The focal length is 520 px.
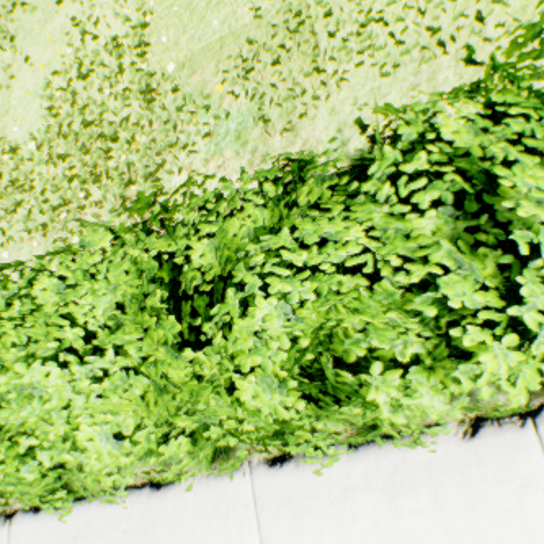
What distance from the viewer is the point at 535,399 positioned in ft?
10.1

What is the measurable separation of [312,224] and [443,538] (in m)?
2.05

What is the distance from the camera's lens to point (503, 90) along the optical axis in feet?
7.59

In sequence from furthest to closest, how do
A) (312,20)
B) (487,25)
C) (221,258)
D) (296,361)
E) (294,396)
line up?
(312,20), (487,25), (294,396), (221,258), (296,361)

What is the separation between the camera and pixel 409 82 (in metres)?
4.45

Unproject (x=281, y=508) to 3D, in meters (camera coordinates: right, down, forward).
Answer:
(0.06, 1.56, 3.35)

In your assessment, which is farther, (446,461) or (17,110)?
(17,110)

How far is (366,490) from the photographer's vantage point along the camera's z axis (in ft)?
10.5

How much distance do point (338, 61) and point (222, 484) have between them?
368cm

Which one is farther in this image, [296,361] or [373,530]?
[373,530]

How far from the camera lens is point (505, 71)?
220 centimetres

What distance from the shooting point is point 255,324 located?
1.92 metres

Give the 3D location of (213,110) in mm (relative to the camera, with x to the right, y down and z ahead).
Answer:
(-600, -1584, 5241)

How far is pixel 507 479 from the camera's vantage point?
296cm

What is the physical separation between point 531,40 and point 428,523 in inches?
99.1

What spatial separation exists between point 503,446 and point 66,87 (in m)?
6.11

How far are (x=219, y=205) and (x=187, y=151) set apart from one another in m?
2.87

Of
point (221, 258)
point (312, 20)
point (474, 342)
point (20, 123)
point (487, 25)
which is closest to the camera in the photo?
point (474, 342)

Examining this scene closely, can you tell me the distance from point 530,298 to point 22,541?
419 cm

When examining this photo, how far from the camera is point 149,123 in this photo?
544 cm

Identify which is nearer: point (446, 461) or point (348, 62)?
point (446, 461)

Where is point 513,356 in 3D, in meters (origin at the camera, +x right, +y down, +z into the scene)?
(0.77, 0.28, 1.71)

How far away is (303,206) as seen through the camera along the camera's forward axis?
7.86ft
